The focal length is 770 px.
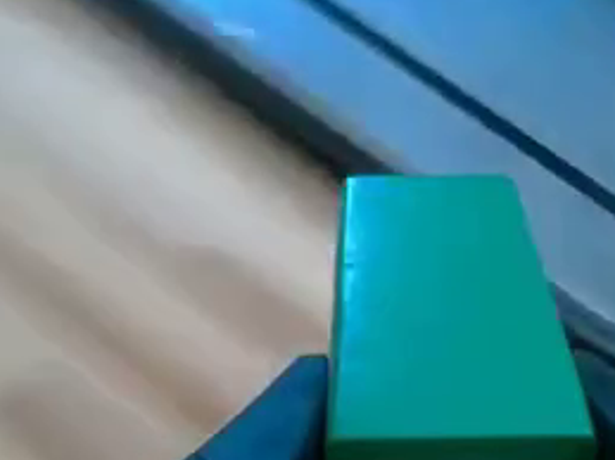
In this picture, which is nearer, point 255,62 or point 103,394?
point 103,394

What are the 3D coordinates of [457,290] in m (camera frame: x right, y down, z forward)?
(0.020, 0.008, 0.103)

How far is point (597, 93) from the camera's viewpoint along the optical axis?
2.09m

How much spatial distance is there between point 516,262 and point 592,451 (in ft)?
0.11

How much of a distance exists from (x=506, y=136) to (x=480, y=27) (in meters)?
0.45

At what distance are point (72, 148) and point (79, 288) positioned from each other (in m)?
0.07

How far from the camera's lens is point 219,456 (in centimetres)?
7.5

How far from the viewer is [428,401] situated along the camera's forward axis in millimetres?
85

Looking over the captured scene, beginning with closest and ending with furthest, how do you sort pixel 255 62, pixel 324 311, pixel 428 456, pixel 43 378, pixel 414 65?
pixel 428 456 < pixel 43 378 < pixel 324 311 < pixel 255 62 < pixel 414 65

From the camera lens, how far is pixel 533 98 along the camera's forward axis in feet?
6.56

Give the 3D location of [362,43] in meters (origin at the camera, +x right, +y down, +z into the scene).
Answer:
(0.144, -0.468, 1.959)

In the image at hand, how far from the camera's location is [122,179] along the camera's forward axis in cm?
34.2

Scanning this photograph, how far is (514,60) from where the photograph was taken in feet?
6.84

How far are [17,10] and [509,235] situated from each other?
345 mm

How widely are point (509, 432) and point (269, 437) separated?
0.03 metres

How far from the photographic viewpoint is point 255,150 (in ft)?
1.23

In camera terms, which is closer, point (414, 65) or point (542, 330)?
point (542, 330)

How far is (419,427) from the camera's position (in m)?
0.08

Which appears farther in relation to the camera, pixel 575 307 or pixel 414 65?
pixel 414 65

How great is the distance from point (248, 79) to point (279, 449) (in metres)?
0.33

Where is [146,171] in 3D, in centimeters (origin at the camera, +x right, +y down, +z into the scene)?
(-6.9, -2.5, 34.8)

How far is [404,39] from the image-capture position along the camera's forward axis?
6.597 ft

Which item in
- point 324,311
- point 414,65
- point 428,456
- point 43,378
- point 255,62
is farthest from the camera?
point 414,65
